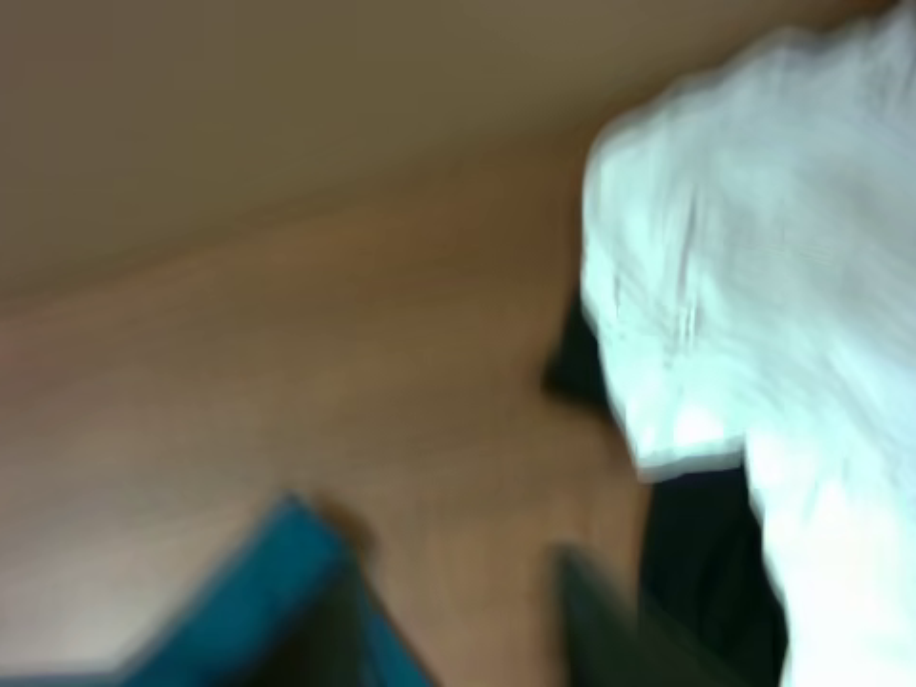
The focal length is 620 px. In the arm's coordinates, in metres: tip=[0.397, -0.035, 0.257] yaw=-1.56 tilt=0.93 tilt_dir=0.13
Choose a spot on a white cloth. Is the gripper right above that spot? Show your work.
White cloth: pixel (836, 268)
Spot straight below the gripper: (556, 640)
Gap right in the image: about 0.189 m
Gap up in the image: about 0.212 m
Image right, in the arm's axes = (cos(yaw), sin(yaw)) = (cos(-1.56), sin(-1.56)) = (0.011, -1.000)
Image up, in the arm's axes = (-sin(yaw), cos(yaw)) = (1.000, 0.011)
Move = gap right * image right + gap up * image up = 0.189 * (0.011, -1.000) + 0.212 * (1.000, 0.011) = (0.214, -0.187) m
Target = tip + move = (0.397, -0.035) + (0.214, -0.187) = (0.611, -0.222) m
Length of the move = sqrt(0.214^2 + (-0.187)^2) = 0.284 m
Lined up (within 0.02 m)? 0.284 >= 0.02, so no
